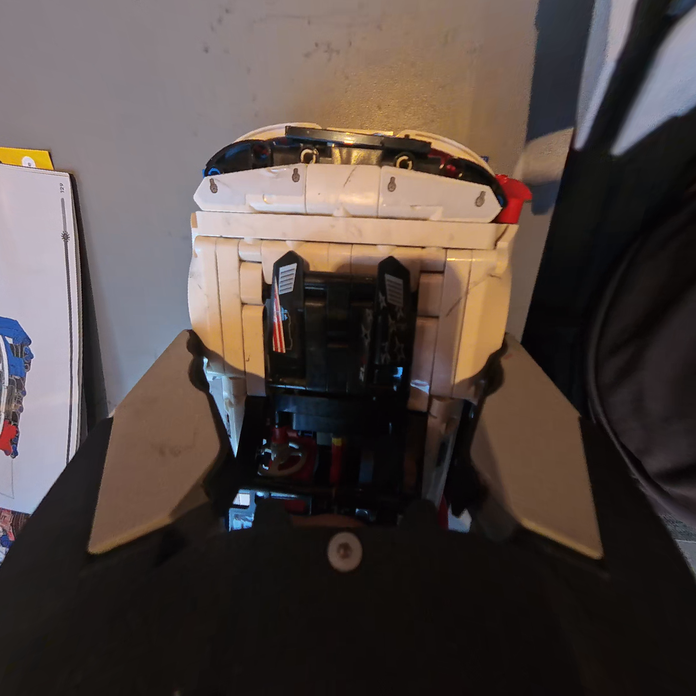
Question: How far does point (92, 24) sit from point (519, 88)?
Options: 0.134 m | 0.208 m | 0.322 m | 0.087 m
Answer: 0.208 m

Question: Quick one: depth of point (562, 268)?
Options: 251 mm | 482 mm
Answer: 251 mm

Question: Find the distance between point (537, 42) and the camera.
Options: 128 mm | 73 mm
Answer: 128 mm

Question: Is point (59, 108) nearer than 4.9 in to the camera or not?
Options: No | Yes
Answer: No

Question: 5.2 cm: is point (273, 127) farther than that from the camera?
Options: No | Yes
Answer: Yes

